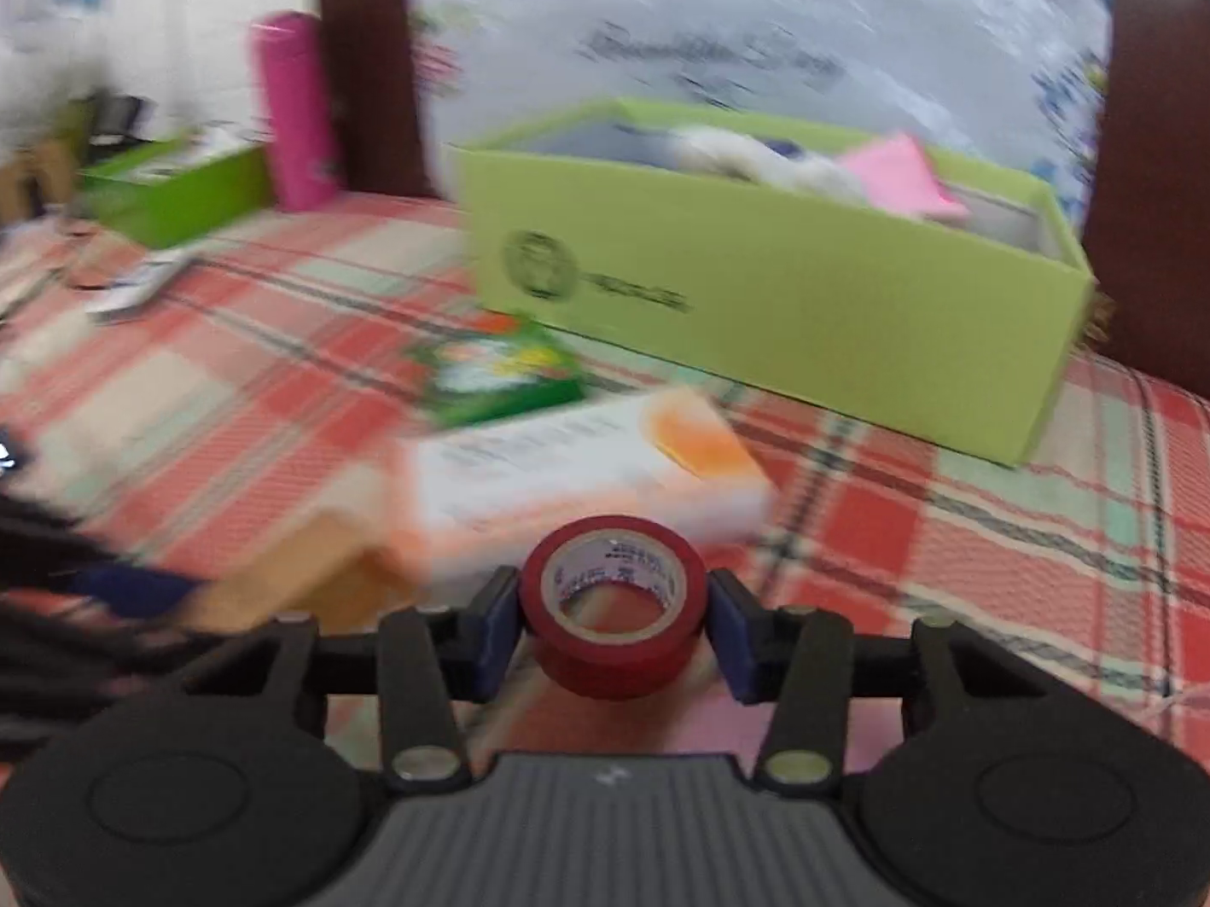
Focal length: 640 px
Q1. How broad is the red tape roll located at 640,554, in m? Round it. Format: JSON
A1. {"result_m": 0.04}

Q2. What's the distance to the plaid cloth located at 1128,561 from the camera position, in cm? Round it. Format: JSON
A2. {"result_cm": 18}

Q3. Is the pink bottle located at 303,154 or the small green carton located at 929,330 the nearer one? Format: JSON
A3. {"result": "small green carton"}

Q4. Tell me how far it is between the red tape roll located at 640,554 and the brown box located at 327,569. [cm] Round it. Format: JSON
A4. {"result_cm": 9}

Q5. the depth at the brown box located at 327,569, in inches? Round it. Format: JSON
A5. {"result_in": 6}

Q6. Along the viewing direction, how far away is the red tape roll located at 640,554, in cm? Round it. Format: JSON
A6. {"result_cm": 14}

